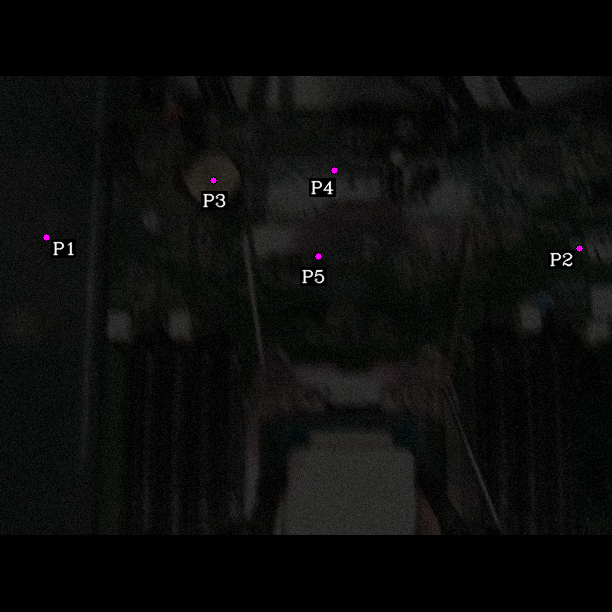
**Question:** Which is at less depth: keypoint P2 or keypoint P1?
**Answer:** Keypoint P1

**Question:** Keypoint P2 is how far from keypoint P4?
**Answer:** ~0.095 m

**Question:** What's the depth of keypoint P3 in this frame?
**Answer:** ~0.166 m

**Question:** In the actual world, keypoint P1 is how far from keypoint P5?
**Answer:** ~0.088 m

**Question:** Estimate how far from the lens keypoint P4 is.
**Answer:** ~0.170 m

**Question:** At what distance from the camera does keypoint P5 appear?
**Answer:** ~0.167 m

